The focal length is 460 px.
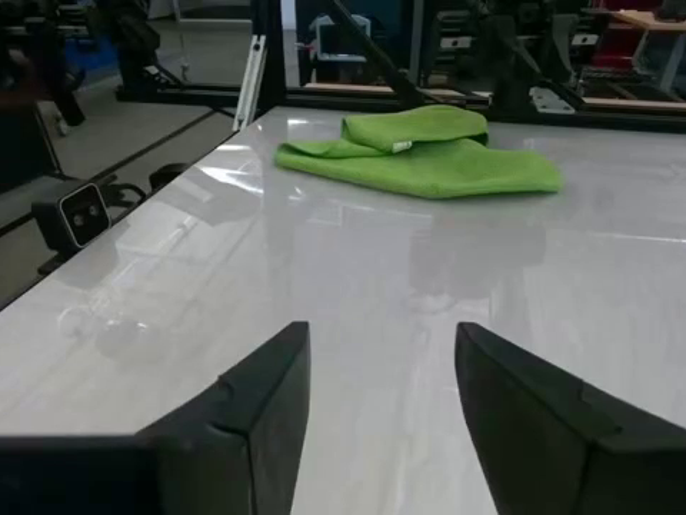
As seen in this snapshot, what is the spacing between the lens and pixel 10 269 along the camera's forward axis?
1.744m

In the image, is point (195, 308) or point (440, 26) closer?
point (195, 308)

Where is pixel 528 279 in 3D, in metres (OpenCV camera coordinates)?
(0.134, 0.016, 0.338)

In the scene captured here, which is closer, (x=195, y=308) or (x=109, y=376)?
(x=109, y=376)

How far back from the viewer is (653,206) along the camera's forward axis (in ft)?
1.433

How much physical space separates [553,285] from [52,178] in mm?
2829

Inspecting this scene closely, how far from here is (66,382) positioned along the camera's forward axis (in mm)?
253

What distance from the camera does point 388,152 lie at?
513mm

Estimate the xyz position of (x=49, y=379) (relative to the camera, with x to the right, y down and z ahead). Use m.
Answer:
(-0.162, 0.067, 0.253)

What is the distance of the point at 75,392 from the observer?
24.7 centimetres

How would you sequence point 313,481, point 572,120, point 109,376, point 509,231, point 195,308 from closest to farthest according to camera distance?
point 313,481 → point 109,376 → point 195,308 → point 509,231 → point 572,120

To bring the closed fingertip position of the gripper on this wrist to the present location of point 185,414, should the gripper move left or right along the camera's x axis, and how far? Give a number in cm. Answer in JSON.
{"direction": "left", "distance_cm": 3.2}

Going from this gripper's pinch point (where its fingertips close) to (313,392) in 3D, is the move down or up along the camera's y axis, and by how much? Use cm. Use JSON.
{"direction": "down", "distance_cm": 5.4}

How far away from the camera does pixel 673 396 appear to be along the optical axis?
24.9cm

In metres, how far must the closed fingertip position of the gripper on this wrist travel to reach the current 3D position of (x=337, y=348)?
0.174

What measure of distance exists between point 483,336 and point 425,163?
410 millimetres

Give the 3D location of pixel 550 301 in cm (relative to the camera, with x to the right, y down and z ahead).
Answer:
(14.2, 3.0, 31.7)

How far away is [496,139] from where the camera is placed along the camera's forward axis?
0.597 metres

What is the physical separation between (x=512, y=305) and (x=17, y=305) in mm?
332

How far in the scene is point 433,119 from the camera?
55.2 centimetres

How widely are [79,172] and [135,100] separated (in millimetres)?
2137

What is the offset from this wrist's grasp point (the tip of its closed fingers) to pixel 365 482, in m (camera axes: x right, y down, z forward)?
(0.000, 0.082, 0.099)

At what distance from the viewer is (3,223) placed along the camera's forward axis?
2057mm

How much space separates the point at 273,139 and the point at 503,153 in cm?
28.3

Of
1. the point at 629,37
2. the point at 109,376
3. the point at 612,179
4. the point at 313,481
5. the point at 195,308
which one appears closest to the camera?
the point at 313,481

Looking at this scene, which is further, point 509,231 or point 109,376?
point 509,231
